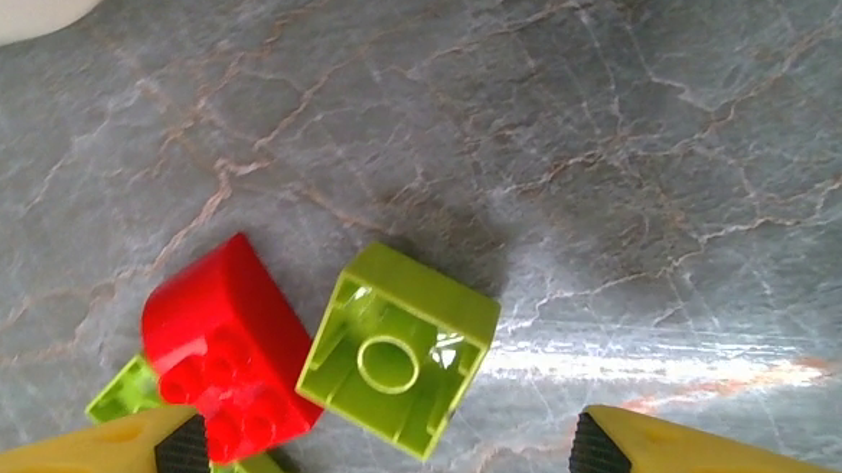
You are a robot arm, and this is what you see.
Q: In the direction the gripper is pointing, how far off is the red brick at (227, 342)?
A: approximately 3.4 cm
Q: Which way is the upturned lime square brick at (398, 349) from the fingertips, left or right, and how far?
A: right 0.2 cm
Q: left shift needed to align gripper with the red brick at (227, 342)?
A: yes
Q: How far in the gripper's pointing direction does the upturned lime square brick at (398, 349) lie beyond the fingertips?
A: approximately 2.5 cm
